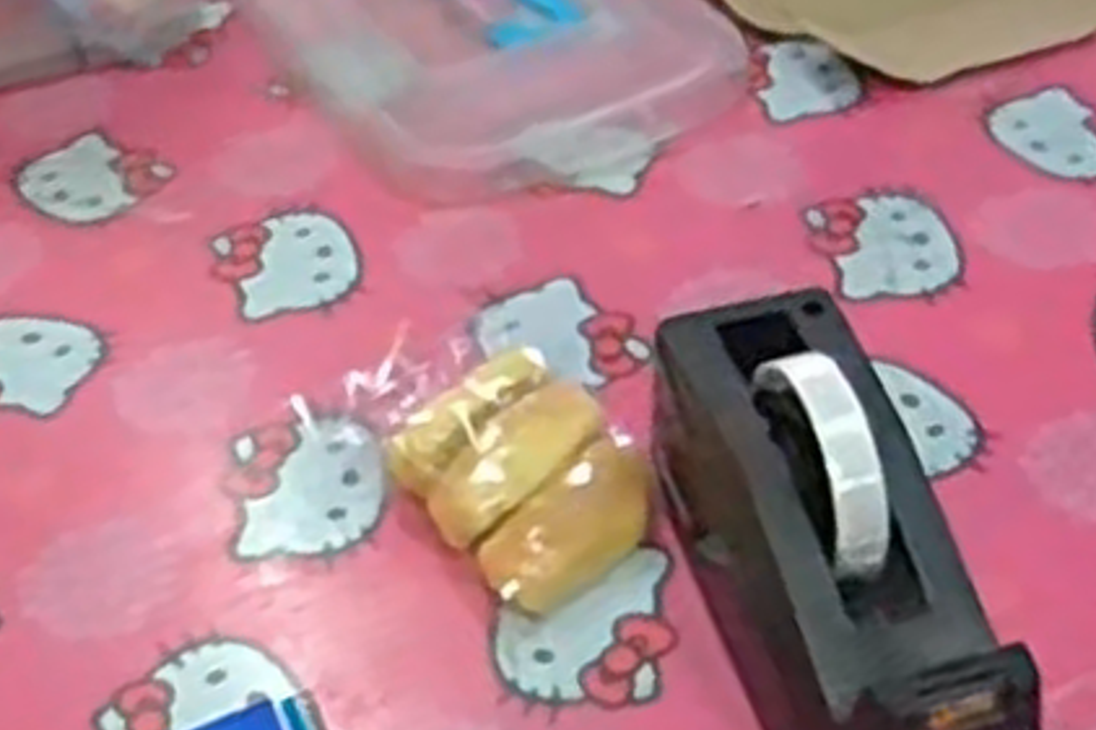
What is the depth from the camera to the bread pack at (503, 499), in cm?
70.3
